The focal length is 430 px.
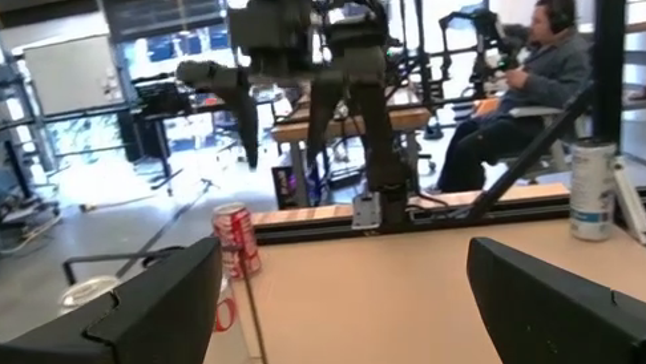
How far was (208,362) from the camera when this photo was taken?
0.387 metres

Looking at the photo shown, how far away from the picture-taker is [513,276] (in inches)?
3.47

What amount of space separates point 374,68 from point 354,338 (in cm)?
37.3

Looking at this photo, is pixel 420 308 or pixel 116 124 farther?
pixel 116 124

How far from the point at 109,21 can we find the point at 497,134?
11.788ft

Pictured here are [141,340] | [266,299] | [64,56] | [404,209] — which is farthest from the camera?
[64,56]

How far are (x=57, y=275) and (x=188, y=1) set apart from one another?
258.0 centimetres

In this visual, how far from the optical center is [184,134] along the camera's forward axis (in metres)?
4.092

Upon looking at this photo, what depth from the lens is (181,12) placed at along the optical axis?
12.757 ft

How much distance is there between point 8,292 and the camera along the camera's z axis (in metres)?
2.692

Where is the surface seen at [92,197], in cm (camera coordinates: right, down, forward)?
(-225.8, 14.9, 409.8)

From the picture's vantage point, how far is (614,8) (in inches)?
25.62

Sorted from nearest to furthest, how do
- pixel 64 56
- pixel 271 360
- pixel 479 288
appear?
pixel 479 288 → pixel 271 360 → pixel 64 56

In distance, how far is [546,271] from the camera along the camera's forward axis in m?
0.086

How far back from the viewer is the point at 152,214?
12.280ft

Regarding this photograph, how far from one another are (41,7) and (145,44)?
1037mm

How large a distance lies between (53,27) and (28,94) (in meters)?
0.686

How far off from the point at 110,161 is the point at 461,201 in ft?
13.226

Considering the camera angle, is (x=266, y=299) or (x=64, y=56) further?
(x=64, y=56)

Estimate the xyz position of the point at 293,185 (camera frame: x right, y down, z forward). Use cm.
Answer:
(-19.3, 2.1, 274.4)

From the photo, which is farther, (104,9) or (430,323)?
(104,9)

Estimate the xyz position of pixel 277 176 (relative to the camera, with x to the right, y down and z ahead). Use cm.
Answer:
(-30.2, -3.9, 280.8)

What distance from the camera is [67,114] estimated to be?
391.3cm
